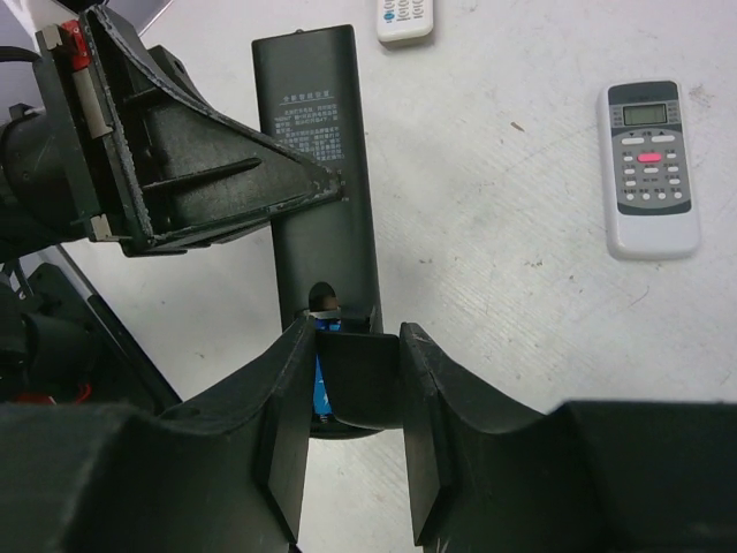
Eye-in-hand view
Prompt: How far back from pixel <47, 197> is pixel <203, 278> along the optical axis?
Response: 19.7 centimetres.

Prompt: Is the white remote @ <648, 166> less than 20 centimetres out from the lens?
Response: No.

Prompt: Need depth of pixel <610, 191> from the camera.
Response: 31.3 centimetres.

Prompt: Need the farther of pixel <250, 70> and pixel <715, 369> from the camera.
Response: Pixel <250, 70>.

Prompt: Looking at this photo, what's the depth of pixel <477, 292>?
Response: 33.2 centimetres.

